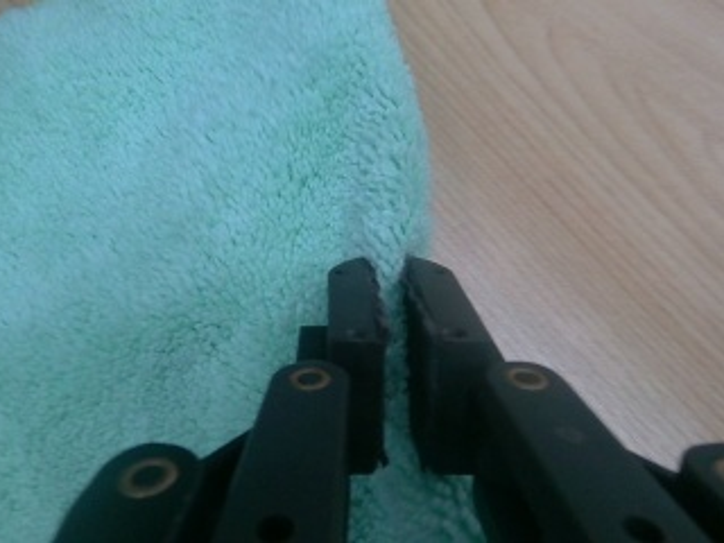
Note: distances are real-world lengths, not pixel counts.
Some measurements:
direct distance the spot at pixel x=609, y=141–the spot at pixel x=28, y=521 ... 16.0 centimeters.
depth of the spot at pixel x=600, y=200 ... 13.0 centimeters.
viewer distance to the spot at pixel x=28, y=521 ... 8.8 centimeters.
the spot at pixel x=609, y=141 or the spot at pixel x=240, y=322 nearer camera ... The spot at pixel x=240, y=322.
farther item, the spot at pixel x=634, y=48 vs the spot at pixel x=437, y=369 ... The spot at pixel x=634, y=48.
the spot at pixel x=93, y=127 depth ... 13.1 centimeters.
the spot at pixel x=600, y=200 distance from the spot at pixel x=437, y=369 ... 8.2 centimeters.
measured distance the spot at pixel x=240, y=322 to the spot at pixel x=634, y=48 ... 13.7 centimeters.
